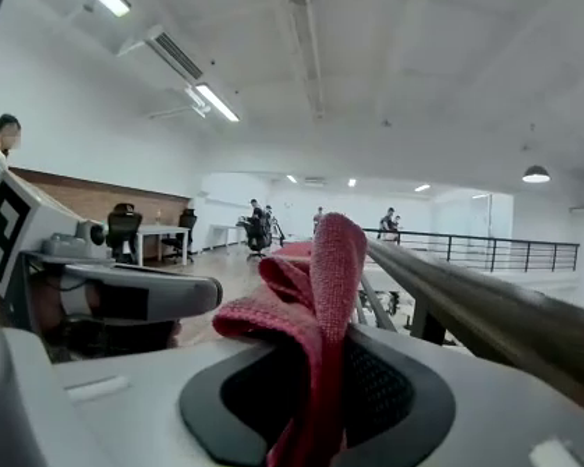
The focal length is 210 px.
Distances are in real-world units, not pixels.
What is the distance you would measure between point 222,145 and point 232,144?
264mm

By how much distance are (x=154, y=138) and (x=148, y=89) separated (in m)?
0.90

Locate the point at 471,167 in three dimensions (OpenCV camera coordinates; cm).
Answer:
(377.6, -138.4, 336.1)

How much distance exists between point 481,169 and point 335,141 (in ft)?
10.81

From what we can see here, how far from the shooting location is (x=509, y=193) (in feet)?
10.78

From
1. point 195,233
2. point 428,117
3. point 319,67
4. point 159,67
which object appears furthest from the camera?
point 195,233

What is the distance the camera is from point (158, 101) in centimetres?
318.6

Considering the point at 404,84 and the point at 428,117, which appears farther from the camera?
the point at 428,117

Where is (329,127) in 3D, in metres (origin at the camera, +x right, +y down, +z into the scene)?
(0.741, -2.219, 4.038)

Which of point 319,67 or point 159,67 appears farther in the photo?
point 319,67

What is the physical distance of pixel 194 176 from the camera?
4741 millimetres

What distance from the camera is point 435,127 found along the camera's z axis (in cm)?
342.4

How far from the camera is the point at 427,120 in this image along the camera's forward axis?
3.44 metres

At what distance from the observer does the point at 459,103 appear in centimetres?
268.8

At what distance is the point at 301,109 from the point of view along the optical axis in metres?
3.78

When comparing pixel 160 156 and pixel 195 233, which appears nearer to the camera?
pixel 160 156

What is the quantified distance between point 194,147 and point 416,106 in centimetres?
483.6

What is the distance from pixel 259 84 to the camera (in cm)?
309.9

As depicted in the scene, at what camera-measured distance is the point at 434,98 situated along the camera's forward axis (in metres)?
2.76

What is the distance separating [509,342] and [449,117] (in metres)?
4.95

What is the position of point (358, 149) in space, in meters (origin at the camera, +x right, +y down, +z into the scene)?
(1.351, -1.736, 3.992)

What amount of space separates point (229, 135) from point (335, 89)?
2651mm

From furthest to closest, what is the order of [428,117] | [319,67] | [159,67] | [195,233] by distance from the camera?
1. [195,233]
2. [428,117]
3. [319,67]
4. [159,67]
